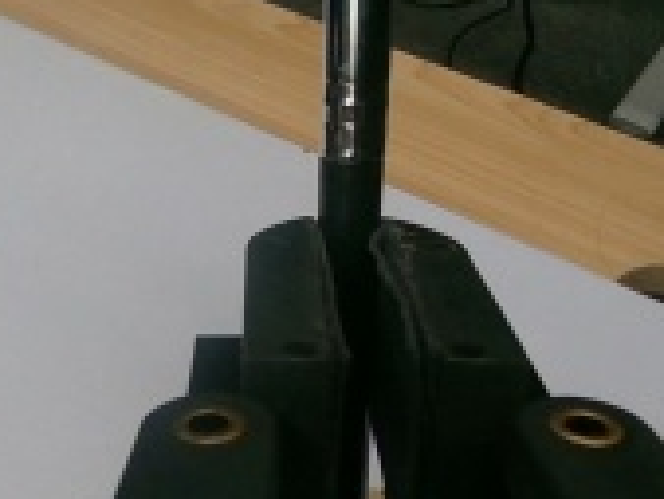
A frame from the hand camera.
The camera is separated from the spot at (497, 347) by 8.0 centimeters.
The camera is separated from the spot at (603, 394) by 27.2 centimeters.
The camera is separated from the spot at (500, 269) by 30.4 centimeters.
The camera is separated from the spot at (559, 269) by 30.5 centimeters.
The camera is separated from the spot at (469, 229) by 31.5 centimeters.
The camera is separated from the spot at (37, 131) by 34.5 centimeters.
